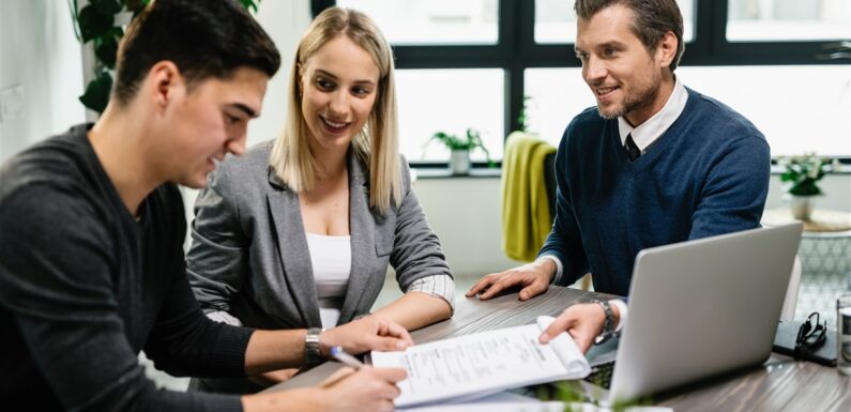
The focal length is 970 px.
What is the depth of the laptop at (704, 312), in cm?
137.1
